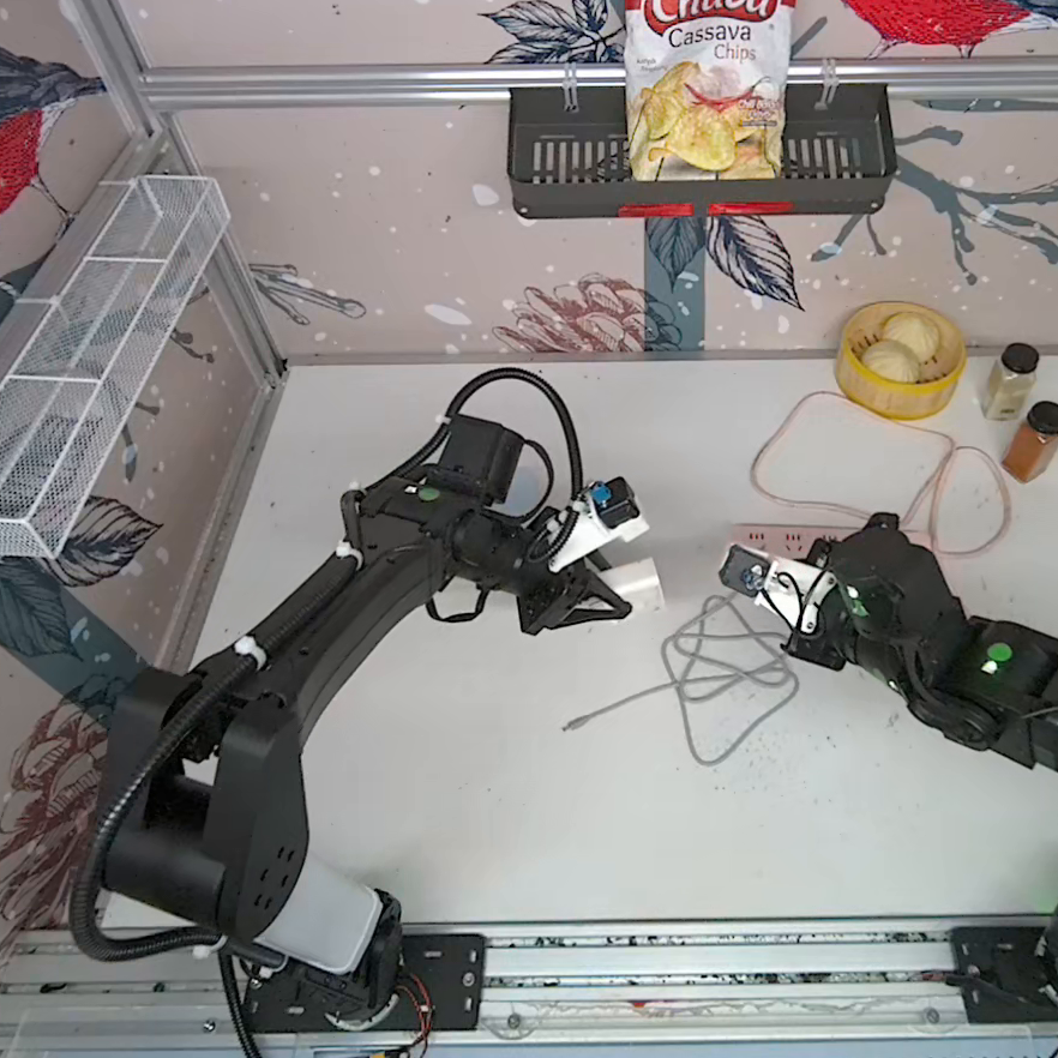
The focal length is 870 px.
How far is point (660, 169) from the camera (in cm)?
89.1
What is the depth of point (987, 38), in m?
0.959
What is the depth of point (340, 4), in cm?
91.4
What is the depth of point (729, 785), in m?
0.859
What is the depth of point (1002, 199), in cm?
112.3
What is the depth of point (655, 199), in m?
0.902
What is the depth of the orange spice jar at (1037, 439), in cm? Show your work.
Physical span ≈ 10.5 cm
Edges: (1018, 478), (1056, 400)
Apparent span = √((1056 - 1018)² + (478 - 400)²) = 87 px
Depth = focal length · physical span / apparent span = 870 · 10.5 / 87 = 105.0 cm
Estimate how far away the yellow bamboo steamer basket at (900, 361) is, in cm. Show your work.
Physical span ≈ 17.9 cm
Edges: (835, 361), (965, 361)
Apparent span = 965 - 835 = 130 px
Depth = focal length · physical span / apparent span = 870 · 17.9 / 130 = 119.8 cm
